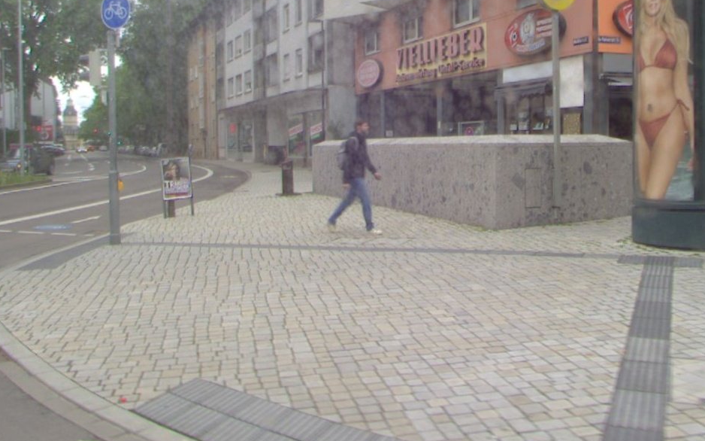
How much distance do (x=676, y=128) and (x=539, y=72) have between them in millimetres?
13558

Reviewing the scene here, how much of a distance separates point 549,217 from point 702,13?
13.7ft

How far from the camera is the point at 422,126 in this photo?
37.8m

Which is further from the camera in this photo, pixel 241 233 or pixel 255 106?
pixel 255 106

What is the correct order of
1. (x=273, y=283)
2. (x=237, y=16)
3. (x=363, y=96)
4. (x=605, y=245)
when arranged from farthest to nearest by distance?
(x=237, y=16)
(x=363, y=96)
(x=605, y=245)
(x=273, y=283)

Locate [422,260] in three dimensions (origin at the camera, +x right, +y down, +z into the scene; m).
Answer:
(0.88, 0.47, 9.31)

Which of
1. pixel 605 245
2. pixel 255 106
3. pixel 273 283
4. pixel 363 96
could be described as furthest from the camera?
pixel 255 106

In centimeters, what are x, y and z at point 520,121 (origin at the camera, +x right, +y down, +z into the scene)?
(546, -308, 2356)

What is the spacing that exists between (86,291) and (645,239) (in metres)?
6.89

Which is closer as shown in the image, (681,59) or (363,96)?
(681,59)

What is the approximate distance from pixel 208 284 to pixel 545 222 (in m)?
6.15

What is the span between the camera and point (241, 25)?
178 feet

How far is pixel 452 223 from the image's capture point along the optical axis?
12.8m

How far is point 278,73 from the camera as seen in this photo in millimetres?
47914

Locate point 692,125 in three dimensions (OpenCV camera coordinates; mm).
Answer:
(4290, -1147, 9087)

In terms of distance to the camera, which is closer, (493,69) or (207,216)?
(207,216)

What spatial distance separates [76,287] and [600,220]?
330 inches

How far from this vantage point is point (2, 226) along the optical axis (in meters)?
15.0

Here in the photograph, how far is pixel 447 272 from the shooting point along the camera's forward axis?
8.45 m

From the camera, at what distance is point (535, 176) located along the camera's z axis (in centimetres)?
1196

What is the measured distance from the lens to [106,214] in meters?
17.8

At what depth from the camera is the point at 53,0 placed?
251 ft

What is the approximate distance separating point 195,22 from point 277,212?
59.4 metres
